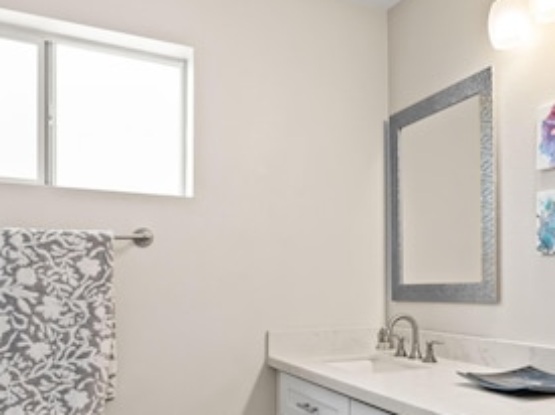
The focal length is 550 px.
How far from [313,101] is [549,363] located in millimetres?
1500

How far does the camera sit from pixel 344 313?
2.42 metres

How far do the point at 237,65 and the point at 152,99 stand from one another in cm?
37

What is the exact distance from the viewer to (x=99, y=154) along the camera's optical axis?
7.70 ft

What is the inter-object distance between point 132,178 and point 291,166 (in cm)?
63

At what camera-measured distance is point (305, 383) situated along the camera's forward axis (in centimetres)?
198

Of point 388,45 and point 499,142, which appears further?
point 388,45

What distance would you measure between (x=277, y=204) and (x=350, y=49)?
0.82m

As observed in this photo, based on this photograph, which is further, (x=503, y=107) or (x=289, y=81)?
(x=289, y=81)

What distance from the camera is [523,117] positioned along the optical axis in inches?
71.6

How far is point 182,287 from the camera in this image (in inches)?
86.9

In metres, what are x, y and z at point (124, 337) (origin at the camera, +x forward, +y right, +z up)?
(2.11, -0.54, -0.49)

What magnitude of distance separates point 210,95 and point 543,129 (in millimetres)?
1290

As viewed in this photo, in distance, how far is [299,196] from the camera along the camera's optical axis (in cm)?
242

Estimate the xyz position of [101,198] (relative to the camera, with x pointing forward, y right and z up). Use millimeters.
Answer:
(2169, -606, 14)

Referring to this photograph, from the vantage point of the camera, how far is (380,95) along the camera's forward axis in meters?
2.64

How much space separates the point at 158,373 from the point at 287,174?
3.15 feet

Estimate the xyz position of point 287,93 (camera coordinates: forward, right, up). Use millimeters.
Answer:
(2482, 66, 471)

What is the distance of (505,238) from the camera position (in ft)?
6.06

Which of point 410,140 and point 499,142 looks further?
point 410,140

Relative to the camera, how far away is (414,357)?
2.14m
